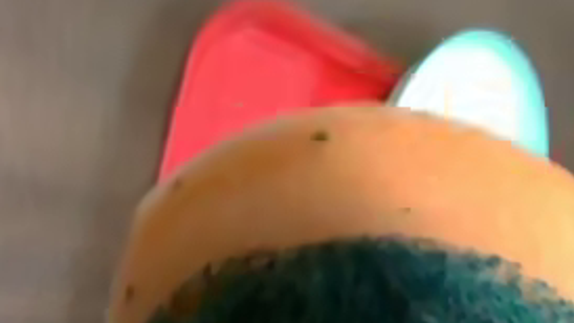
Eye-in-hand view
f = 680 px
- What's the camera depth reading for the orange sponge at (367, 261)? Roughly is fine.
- It's roughly 6 centimetres from the lens.
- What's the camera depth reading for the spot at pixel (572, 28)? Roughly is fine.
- It's roughly 60 centimetres from the lens.
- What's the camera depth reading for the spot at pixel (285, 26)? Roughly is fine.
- It's roughly 35 centimetres from the lens.
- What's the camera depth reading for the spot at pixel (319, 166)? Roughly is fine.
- It's roughly 7 centimetres from the lens.
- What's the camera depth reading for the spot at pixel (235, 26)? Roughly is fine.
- It's roughly 34 centimetres from the lens.
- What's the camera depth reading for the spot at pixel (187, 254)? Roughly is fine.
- It's roughly 7 centimetres from the lens.
